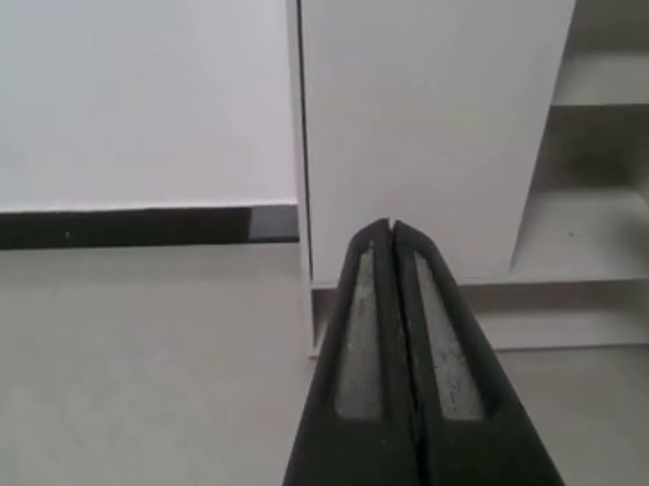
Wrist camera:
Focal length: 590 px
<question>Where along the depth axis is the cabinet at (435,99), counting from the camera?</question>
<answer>59.6 cm.</answer>
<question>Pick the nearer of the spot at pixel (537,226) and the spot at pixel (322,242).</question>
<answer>The spot at pixel (322,242).</answer>
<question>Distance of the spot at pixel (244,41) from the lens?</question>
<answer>83.5 cm.</answer>
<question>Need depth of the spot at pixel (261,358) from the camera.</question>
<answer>84.5 cm.</answer>
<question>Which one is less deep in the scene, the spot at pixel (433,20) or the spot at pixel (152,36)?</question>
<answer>The spot at pixel (433,20).</answer>
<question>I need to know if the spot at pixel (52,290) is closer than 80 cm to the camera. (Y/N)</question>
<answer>N.</answer>
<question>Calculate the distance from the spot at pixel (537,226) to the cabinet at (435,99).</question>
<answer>33.7 cm.</answer>
